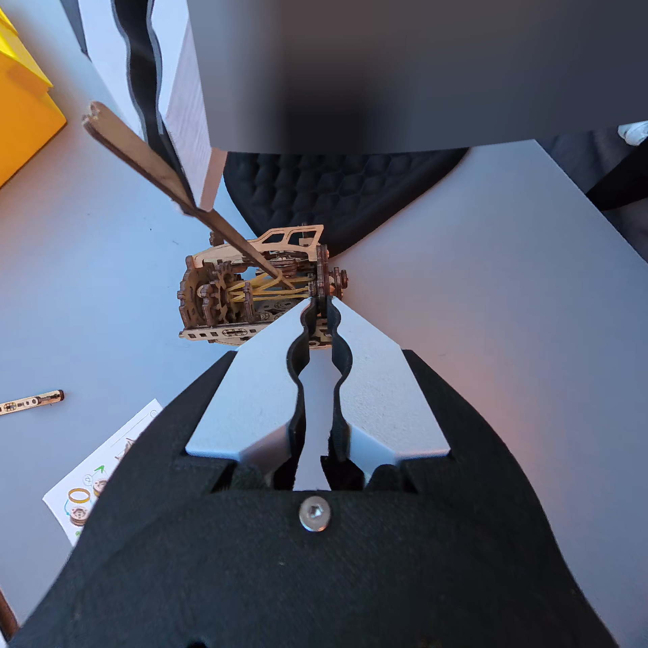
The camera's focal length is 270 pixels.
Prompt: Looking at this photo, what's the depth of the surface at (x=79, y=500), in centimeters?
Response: It's roughly 23.7 cm from the lens.

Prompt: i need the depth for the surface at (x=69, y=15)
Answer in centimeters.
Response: Somewhere near 9.6 cm.

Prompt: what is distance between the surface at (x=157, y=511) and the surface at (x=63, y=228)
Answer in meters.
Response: I'd say 0.305 m.

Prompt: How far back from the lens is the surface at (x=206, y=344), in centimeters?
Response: Its depth is about 22.4 cm.

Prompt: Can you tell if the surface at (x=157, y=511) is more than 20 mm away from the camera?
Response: yes

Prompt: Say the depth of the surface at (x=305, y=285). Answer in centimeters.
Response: 16.3 cm, roughly.

